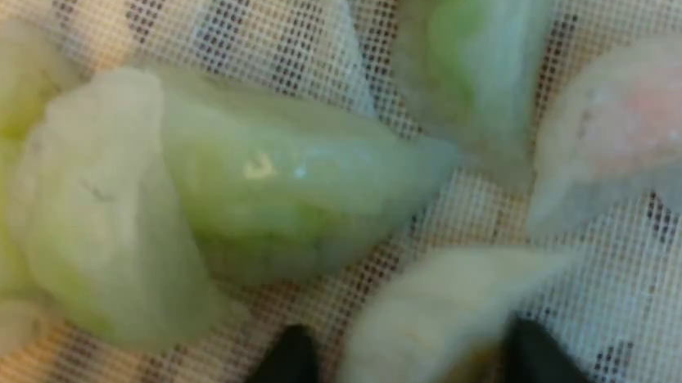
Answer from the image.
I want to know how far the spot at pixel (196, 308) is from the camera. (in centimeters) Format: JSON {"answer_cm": 11.1}
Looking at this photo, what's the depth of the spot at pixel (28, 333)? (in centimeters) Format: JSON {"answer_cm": 11.9}
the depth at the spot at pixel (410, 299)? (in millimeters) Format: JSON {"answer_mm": 107}
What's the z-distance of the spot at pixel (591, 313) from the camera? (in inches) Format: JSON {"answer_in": 4.8}
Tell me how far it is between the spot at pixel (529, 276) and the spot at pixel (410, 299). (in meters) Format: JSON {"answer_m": 0.020}
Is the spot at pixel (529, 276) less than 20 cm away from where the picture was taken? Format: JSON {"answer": true}
